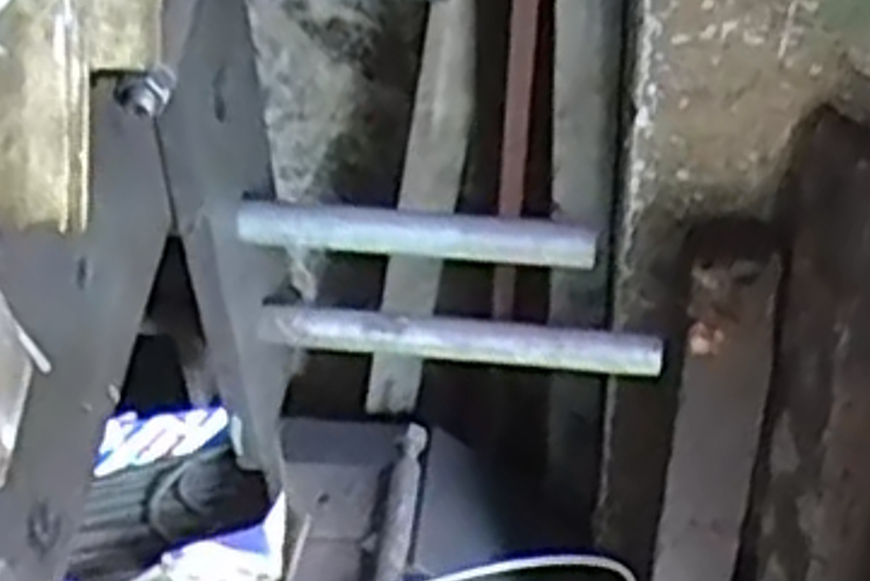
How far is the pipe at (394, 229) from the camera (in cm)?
81.6
